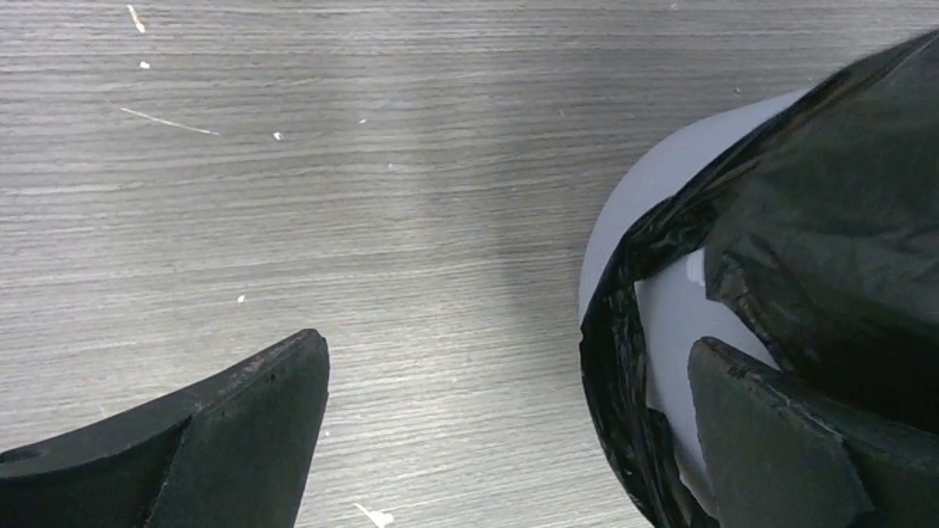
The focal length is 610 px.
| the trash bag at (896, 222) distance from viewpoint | 99 mm |
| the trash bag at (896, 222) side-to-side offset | Right by 65 mm |
